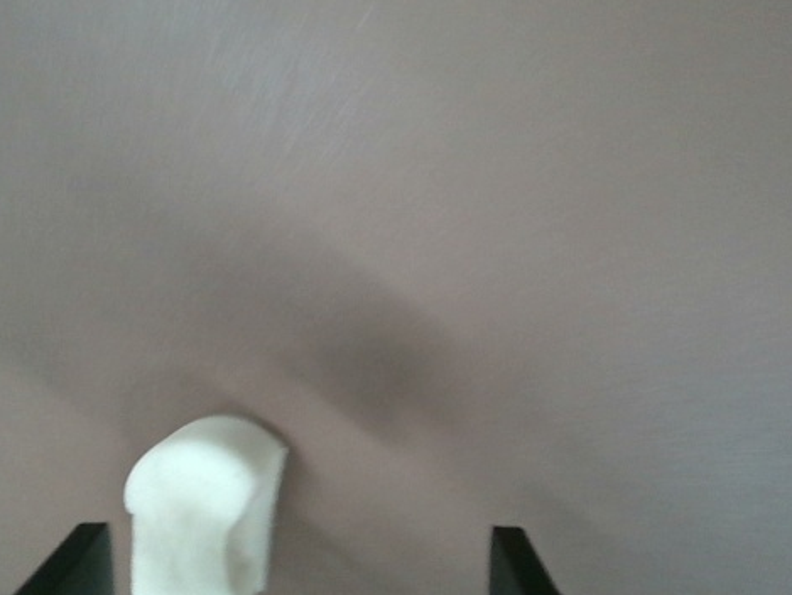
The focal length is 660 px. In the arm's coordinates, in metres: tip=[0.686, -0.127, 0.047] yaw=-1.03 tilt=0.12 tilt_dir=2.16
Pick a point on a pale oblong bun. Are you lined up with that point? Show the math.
Pale oblong bun: at (201, 533)
Going straight down, the gripper lands at: (325, 502)
Error right in the picture ≈ -0.031 m
Error up in the picture ≈ 0.001 m
Picture right, in the arm's axes = (cos(yaw), sin(yaw)) = (cos(-1.03), sin(-1.03)) = (0.515, -0.857)
Picture up, in the arm's axes = (-sin(yaw), cos(yaw)) = (0.857, 0.515)
Move = error right · picture right + error up · picture up = -0.031 · (0.515, -0.857) + 0.001 · (0.857, 0.515) = (-0.015, 0.027) m
New position = tip + move = (0.686, -0.127) + (-0.015, 0.027) = (0.671, -0.100) m
Distance to move = √((-0.015)² + 0.027²) = 0.031 m
Lined up (within 0.02 m)? 0.031 ≥ 0.02, so no
